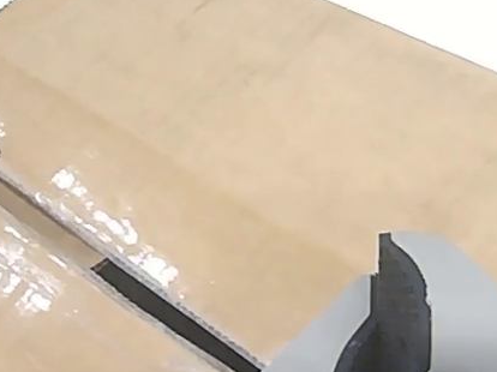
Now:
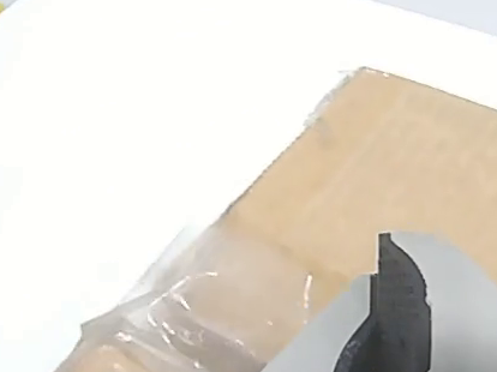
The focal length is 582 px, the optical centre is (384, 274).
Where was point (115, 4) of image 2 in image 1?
out of view
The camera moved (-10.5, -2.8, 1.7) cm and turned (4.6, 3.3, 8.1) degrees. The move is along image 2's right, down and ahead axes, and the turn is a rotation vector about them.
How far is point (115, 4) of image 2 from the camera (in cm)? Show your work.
Match in image 1: out of view, so can't triangulate
Depth by eye ≈ 52.6 cm
